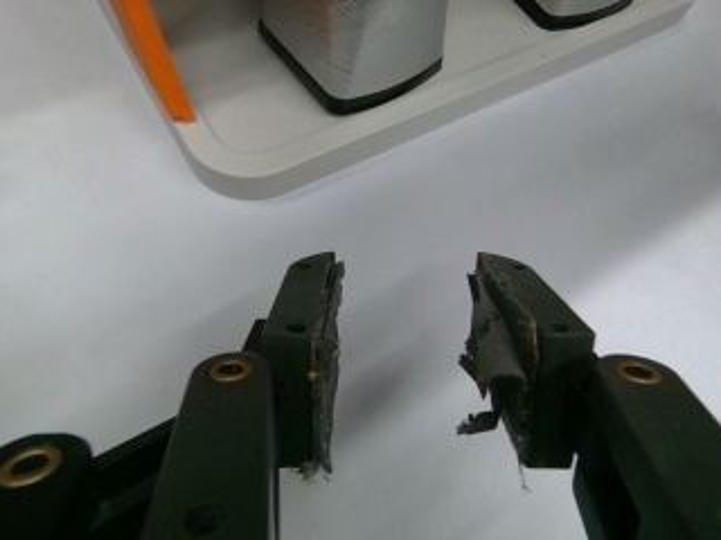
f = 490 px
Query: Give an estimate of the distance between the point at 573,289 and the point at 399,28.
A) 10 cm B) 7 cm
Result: A)
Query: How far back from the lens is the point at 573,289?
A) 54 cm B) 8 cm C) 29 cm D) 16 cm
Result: D)
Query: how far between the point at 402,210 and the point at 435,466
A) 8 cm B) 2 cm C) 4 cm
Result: A)
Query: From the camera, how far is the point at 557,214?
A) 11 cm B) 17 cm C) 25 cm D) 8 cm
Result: B)
